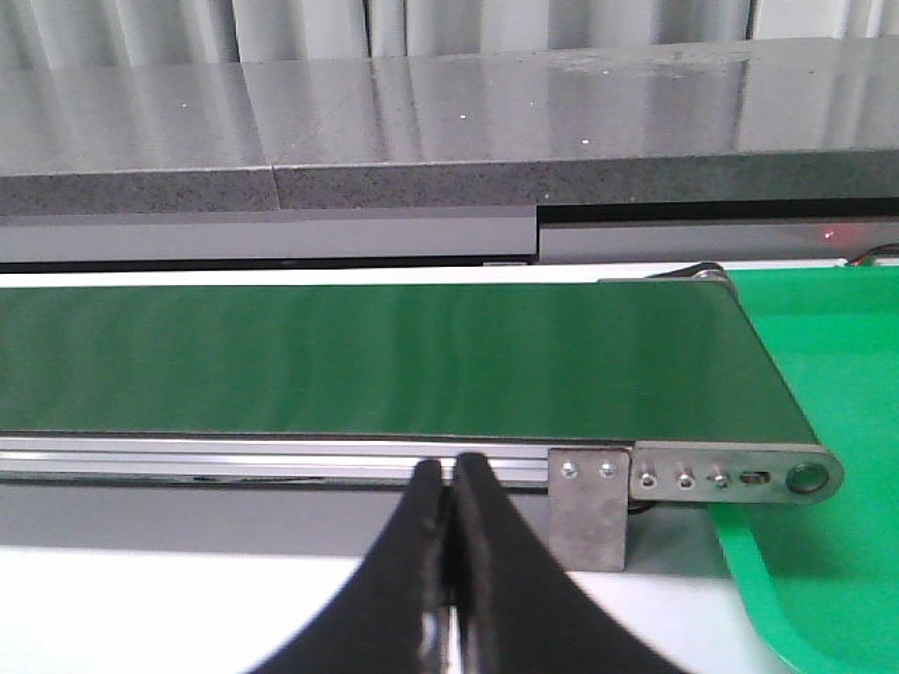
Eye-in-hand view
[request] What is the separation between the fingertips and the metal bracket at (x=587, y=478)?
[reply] 181 millimeters
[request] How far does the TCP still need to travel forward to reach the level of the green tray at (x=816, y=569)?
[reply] 143 millimeters
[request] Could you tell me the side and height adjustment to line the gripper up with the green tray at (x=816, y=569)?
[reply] right: 158 millimeters, then down: 135 millimeters
